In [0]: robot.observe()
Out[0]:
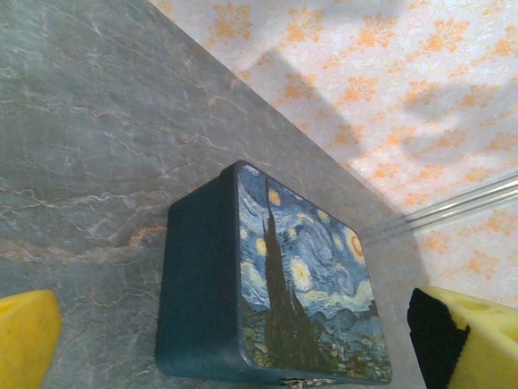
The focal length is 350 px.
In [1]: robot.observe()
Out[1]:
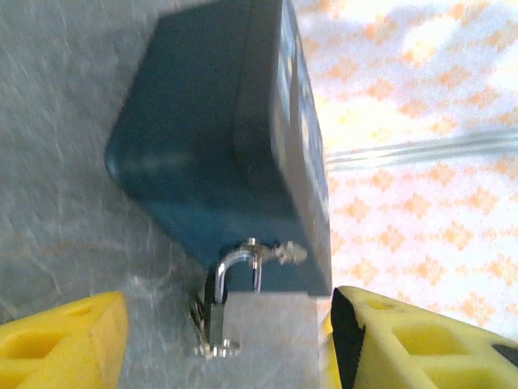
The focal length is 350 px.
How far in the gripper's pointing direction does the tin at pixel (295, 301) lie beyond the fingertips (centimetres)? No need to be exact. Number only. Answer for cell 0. 9
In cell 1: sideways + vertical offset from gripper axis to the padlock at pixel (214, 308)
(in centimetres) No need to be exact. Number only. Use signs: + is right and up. (-1, -8)
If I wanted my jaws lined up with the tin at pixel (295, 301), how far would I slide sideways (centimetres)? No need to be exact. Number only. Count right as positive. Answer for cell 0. 4
